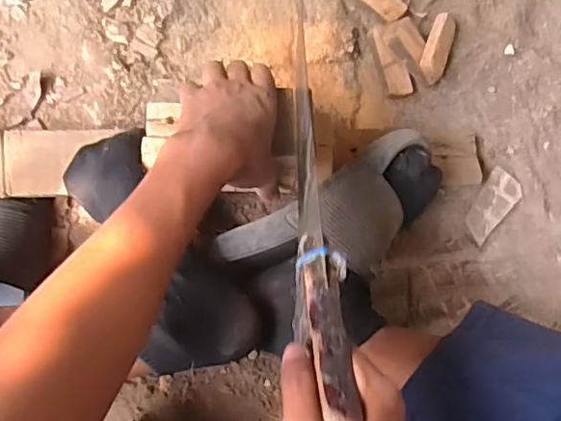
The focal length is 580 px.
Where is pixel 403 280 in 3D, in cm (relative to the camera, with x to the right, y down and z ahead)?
(13.2, 7.9, 60.7)

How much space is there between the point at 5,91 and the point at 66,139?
0.09m

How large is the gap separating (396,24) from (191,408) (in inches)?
16.81

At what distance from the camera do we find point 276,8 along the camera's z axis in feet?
1.97

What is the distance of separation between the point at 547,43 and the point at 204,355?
48.7 centimetres

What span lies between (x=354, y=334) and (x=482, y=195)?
0.24 m

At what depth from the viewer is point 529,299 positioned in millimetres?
624

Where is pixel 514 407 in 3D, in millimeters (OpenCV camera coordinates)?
(172, 146, 401)

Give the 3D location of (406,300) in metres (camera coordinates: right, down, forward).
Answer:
(0.135, 0.099, 0.603)

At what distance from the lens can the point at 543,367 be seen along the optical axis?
415 mm

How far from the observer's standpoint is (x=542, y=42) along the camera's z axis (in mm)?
635

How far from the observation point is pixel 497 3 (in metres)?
0.64

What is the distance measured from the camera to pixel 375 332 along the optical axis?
46.9 centimetres

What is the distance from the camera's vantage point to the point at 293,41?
1.957 ft

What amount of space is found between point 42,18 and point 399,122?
357 millimetres

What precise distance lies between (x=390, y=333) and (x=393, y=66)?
0.915 ft

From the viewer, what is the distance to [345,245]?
1.627 feet

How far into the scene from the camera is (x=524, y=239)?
62.7cm
